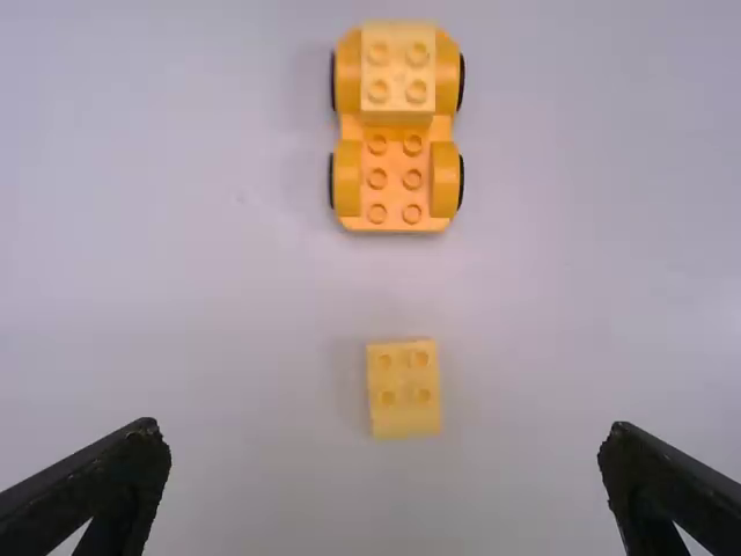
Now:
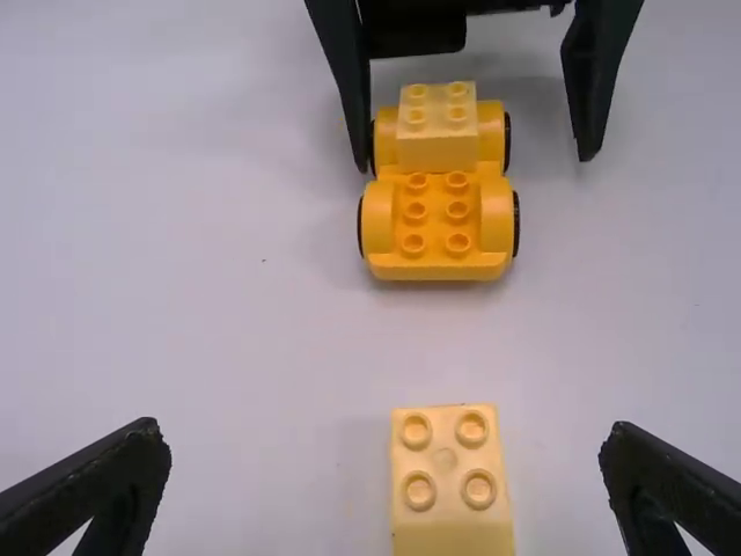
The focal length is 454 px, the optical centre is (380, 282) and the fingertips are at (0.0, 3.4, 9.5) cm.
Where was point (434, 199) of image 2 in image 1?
[394, 165]
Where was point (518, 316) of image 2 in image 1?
[455, 257]
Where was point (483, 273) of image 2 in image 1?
[432, 231]
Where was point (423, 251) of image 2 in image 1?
[384, 219]
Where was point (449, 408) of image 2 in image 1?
[405, 348]
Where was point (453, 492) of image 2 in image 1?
[407, 402]
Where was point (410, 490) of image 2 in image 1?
[381, 402]
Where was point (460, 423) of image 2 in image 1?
[412, 360]
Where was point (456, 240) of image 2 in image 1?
[412, 210]
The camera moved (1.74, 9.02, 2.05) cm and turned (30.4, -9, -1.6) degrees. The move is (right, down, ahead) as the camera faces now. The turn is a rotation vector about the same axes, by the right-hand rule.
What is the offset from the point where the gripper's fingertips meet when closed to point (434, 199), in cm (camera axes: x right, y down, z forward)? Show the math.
In image 1: (394, 165)
Lens distortion: small
Corrected for the turn = (394, 165) rotated by (-30.4, 9, 1.6) degrees = (468, 414)
Disparity in y = 414 − 199 = 215 px
Pixels from centre = 414 − 282 = 132 px
Depth = (focal length × move down − pixels from centre × move ahead) ÷ disparity = (454 × 9.02 − 132 × 2.05) ÷ 215 = (4095.08 − 270.6) ÷ 215 = 3824.48 ÷ 215 = 17.8 cm
Right of the camera = (x − centre x) × depth ÷ focal length = (434 − 380) × 17.8 ÷ 454 = 2.1 cm
Down from the camera = (y − centre y) × depth ÷ focal length = (199 − 282) × 17.8 ÷ 454 = -3.3 cm
From the fingertips = (right, down, depth) − fingertips = (2.1, -3.3, 17.8) − (0.0, 3.4, 9.5) = (2.1, -6.7, 8.3) cm
Between the fingers? no
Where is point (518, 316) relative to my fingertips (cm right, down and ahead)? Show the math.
In image 1: (455, 257)
Lens distortion: small
Corrected for the turn = (455, 257) rotated by (-30.4, 9, 1.6) degrees = (544, 525)
Disparity in y = 525 − 316 = 209 px
Pixels from centre = 525 − 282 = 243 px
Depth = (focal length × move down − pixels from centre × move ahead) ÷ disparity = (454 × 9.02 − 243 × 2.05) ÷ 209 = (4095.08 − 498.15) ÷ 209 = 3596.93 ÷ 209 = 17.2 cm
Right of the camera = (x − centre x) × depth ÷ focal length = (518 − 380) × 17.2 ÷ 454 = 5.2 cm
Down from the camera = (y − centre y) × depth ÷ focal length = (316 − 282) × 17.2 ÷ 454 = 1.3 cm
From the fingertips = (right, down, depth) − fingertips = (5.2, 1.3, 17.2) − (0.0, 3.4, 9.5) = (5.2, -2.1, 7.7) cm
Between the fingers? no
